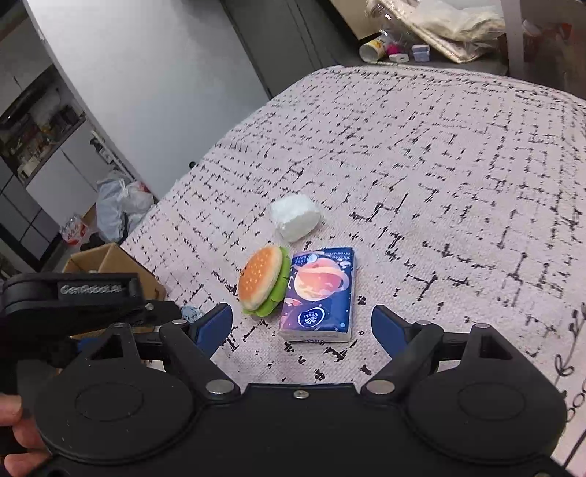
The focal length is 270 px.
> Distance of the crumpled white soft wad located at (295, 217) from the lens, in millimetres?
Looks like 248 millimetres.
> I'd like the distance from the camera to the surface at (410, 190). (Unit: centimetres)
The surface at (410, 190) sits about 25 centimetres away.
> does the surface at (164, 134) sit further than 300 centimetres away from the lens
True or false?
false
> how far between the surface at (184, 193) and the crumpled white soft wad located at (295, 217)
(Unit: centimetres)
Best guess: 28 centimetres.
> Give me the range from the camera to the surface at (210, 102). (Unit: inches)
Looks like 52 inches.
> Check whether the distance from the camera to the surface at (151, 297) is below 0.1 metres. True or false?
false
